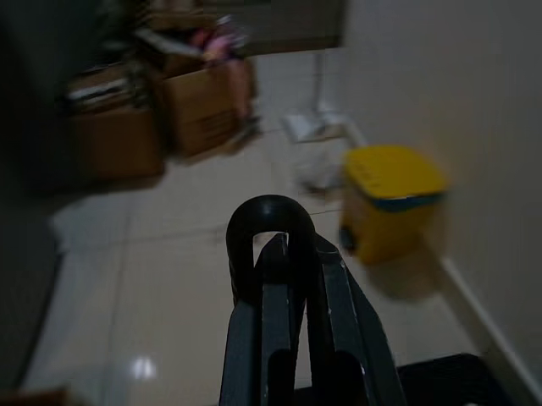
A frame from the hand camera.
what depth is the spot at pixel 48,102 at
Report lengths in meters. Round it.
0.96 m
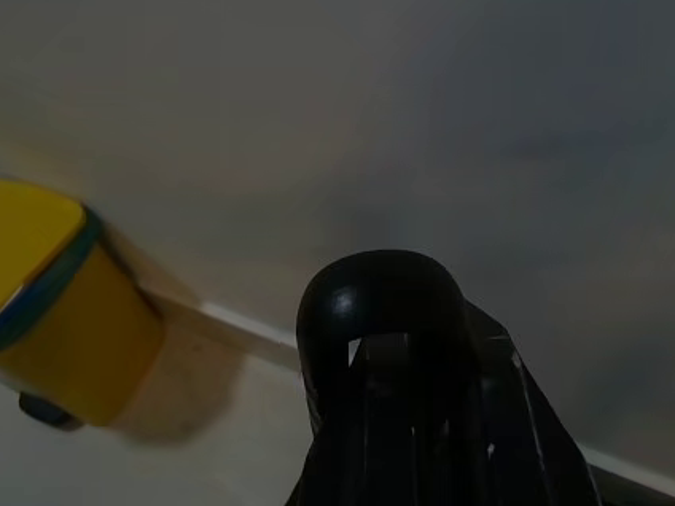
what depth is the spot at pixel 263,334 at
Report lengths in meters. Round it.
0.83 m
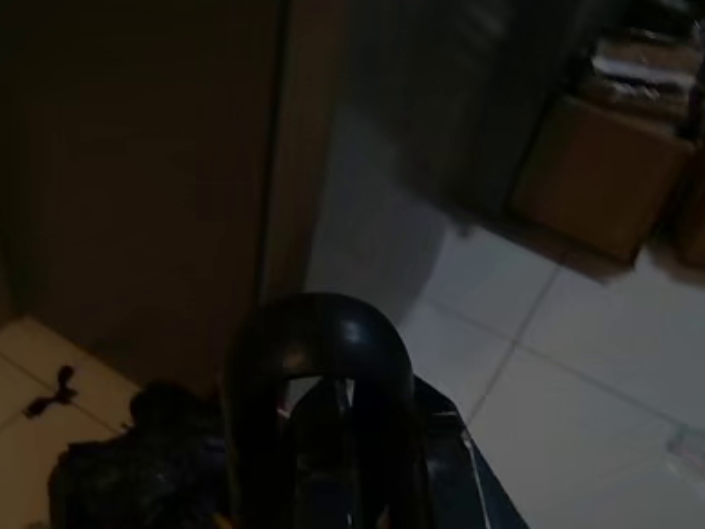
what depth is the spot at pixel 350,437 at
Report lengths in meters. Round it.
0.09 m
